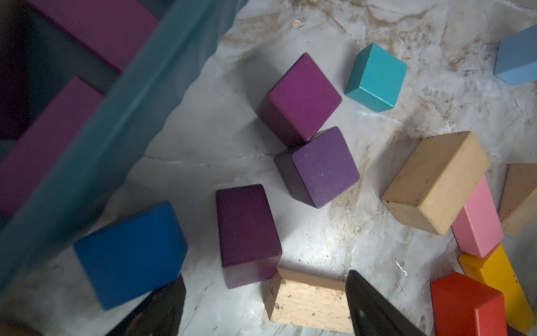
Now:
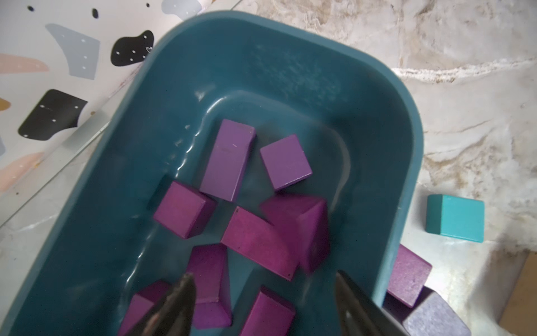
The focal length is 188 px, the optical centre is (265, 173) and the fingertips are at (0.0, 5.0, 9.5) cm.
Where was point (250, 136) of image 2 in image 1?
out of view
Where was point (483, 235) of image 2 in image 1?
[394, 109]
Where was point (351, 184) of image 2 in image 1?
out of view
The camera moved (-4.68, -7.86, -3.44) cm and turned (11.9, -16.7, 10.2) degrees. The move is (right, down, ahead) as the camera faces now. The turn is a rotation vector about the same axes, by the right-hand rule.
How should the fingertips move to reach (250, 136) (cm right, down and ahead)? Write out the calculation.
Same point in image 1: out of view, so can't triangulate
Estimated depth ≈ 14.9 cm
Right of the camera ≈ -1.2 cm
Down from the camera ≈ -2.7 cm
Offset = (right, down, depth) − fingertips = (-1.2, -2.7, 14.9) − (0.0, 5.0, 9.5) = (-1.2, -7.7, 5.4) cm
Between the fingers? no
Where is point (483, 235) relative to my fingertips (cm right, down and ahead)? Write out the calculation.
Same point in image 1: (394, 109)
Lens distortion: small
Without the rotation = (394, 109) rotated by (-11.9, 16.7, -10.2) degrees = (468, 107)
Disparity in y = 107 − 235 = -128 px
Pixels from centre = 107 − 173 = -66 px
Depth = (focal length × move down − pixels from centre × move ahead) ÷ disparity = (188 × (-7.86) − (-66) × (-3.44)) ÷ (-128) = (-1477.68 − 227.04) ÷ (-128) = -1704.72 ÷ (-128) = 13.3 cm
Right of the camera ≈ 15.4 cm
Down from the camera ≈ 4.1 cm
Offset = (right, down, depth) − fingertips = (15.4, 4.1, 13.3) − (0.0, 5.0, 9.5) = (15.4, -0.9, 3.8) cm
Between the fingers? no
